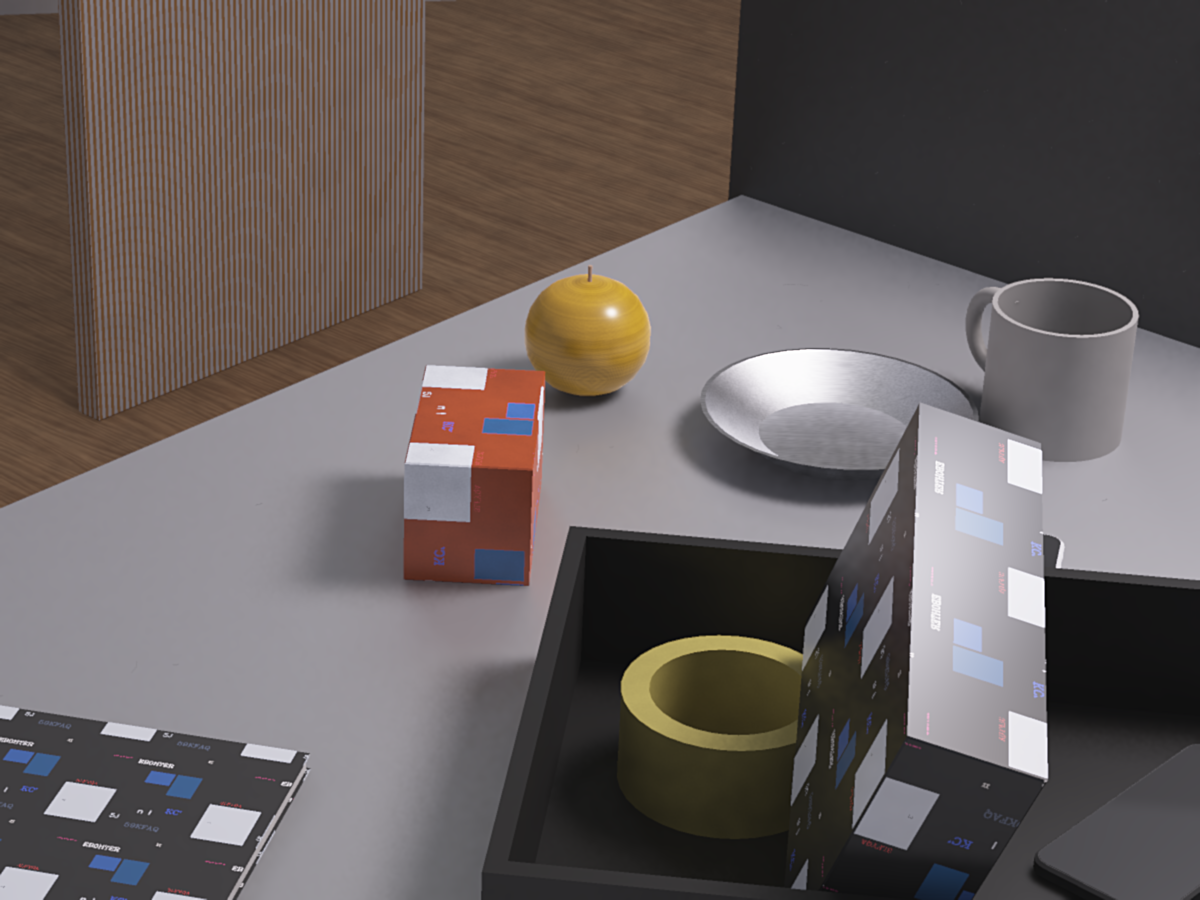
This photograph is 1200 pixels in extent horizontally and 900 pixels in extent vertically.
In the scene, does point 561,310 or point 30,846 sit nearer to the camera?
point 30,846

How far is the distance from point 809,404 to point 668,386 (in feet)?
0.293

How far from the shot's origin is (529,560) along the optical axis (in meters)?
1.483

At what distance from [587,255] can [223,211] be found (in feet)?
2.114

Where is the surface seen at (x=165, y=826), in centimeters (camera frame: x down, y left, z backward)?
(17.1, 19.7, -126.3)

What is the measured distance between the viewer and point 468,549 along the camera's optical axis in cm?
148.2

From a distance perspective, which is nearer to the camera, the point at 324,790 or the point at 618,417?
the point at 324,790

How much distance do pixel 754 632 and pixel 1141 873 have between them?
24.2 centimetres

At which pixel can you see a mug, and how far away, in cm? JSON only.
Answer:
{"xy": [1055, 369], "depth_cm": 162.3}

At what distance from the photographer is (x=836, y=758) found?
1181mm

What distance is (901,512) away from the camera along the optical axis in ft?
3.973

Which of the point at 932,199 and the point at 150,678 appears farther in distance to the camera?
the point at 932,199

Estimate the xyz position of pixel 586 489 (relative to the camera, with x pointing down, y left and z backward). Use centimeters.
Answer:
(2.3, 0.8, -159.4)

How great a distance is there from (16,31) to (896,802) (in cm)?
375.8

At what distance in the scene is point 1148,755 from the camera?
1360 mm

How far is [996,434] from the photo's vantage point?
4.090 ft

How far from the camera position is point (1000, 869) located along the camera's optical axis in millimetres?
1269

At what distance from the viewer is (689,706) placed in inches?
53.17
